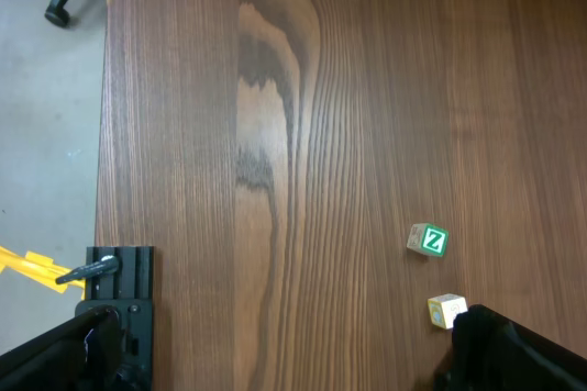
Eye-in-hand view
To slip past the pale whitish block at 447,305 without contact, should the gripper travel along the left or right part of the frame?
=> Left
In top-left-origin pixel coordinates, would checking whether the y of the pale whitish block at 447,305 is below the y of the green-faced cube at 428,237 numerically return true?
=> No
